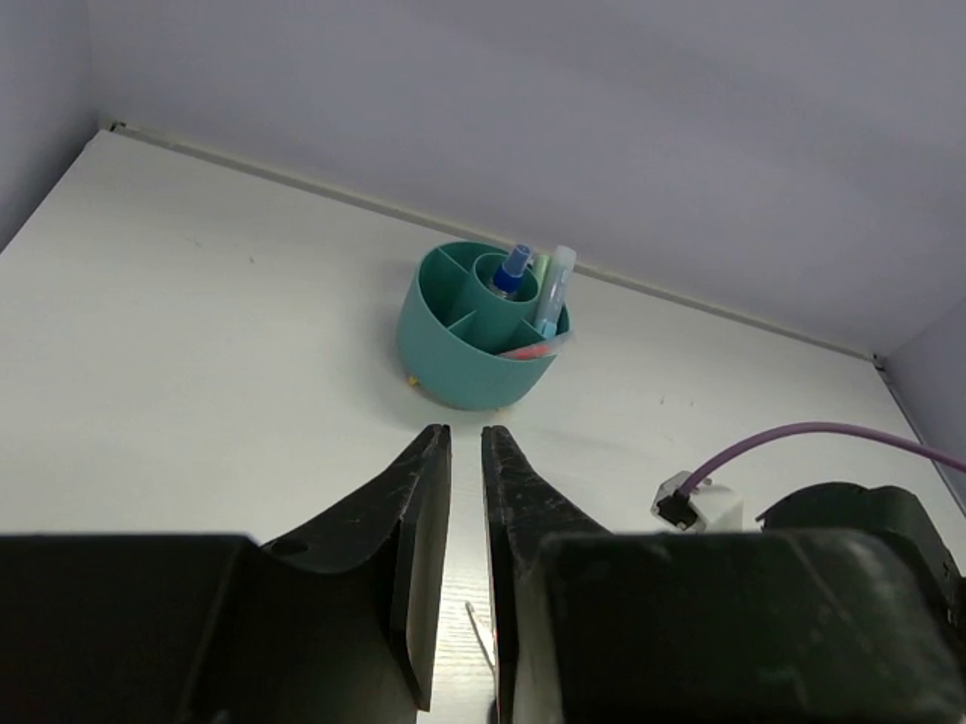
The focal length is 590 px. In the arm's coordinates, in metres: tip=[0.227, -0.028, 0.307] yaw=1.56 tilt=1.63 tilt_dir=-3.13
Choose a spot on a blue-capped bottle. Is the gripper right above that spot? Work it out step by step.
Blue-capped bottle: pixel (507, 278)
Where the gripper would land: (299, 710)
Gap right in the image ≈ 0.094 m
Gap up in the image ≈ 0.312 m
Image right, in the arm's axes = (cos(yaw), sin(yaw)) = (cos(1.56), sin(1.56)) = (0.011, 1.000)
Image up, in the arm's axes = (-sin(yaw), cos(yaw)) = (-1.000, 0.011)
Move = gap right × image right + gap up × image up = 0.094 × (0.011, 1.000) + 0.312 × (-1.000, 0.011) = (-0.311, 0.097) m
Target = tip + move = (0.227, -0.028) + (-0.311, 0.097) = (-0.084, 0.069) m
Length of the move = √((-0.311)² + 0.097²) = 0.326 m
Lined up (within 0.02 m)? 0.326 ≥ 0.02, so no
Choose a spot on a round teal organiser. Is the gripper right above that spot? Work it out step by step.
Round teal organiser: pixel (455, 328)
Where the gripper would land: (299, 710)
Gap right in the image ≈ 0.064 m
Gap up in the image ≈ 0.290 m
Image right, in the arm's axes = (cos(yaw), sin(yaw)) = (cos(1.56), sin(1.56)) = (0.011, 1.000)
Image up, in the arm's axes = (-sin(yaw), cos(yaw)) = (-1.000, 0.011)
Move = gap right × image right + gap up × image up = 0.064 × (0.011, 1.000) + 0.290 × (-1.000, 0.011) = (-0.289, 0.067) m
Target = tip + move = (0.227, -0.028) + (-0.289, 0.067) = (-0.062, 0.039) m
Length of the move = √((-0.289)² + 0.067²) = 0.297 m
Lined up (within 0.02 m)? 0.297 ≥ 0.02, so no
